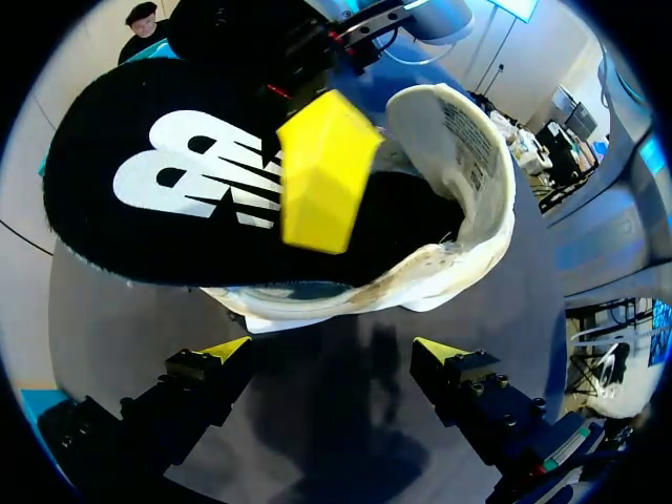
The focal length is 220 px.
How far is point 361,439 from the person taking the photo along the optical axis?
0.155m

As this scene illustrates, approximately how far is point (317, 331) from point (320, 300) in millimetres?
88

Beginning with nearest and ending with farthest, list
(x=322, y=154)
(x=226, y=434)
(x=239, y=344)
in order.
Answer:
(x=322, y=154) < (x=239, y=344) < (x=226, y=434)

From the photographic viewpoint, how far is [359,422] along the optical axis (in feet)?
0.527

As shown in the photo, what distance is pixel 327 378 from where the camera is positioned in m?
0.173

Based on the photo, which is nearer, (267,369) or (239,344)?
(239,344)

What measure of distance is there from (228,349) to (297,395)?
11.8 centimetres

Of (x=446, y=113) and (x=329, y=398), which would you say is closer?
(x=446, y=113)

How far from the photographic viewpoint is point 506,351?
18.6 centimetres

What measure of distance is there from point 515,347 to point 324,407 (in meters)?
0.232

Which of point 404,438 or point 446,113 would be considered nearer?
point 446,113

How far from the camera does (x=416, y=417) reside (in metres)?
0.163

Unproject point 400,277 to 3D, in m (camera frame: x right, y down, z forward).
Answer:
(0.029, 0.009, 0.094)

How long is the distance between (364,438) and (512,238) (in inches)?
11.83

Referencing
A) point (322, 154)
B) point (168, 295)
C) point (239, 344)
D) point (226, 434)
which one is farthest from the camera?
point (168, 295)

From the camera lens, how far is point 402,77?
334 millimetres

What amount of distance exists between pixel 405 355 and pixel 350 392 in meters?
0.061

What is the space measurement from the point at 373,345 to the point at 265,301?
0.390 feet

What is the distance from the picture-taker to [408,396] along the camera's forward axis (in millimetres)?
171

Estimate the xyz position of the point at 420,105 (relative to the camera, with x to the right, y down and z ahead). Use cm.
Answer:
(3.5, -6.2, 7.0)

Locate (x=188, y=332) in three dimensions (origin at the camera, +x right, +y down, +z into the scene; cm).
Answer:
(-14.1, 7.3, 17.3)

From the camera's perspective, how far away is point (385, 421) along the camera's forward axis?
16.2cm

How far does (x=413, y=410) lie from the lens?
16.6cm
